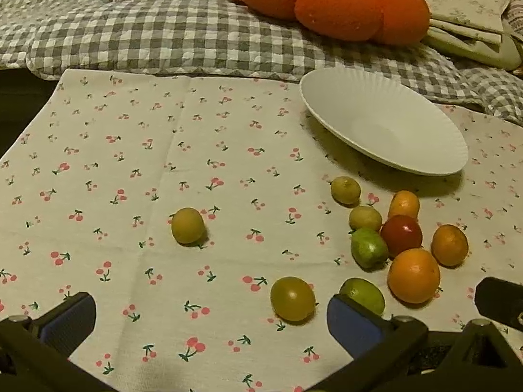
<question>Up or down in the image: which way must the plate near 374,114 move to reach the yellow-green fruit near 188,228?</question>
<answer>Down</answer>
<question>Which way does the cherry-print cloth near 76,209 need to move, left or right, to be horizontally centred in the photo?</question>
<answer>Right</answer>
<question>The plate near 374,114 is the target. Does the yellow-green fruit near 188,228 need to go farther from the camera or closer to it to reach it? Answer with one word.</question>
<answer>Farther</answer>
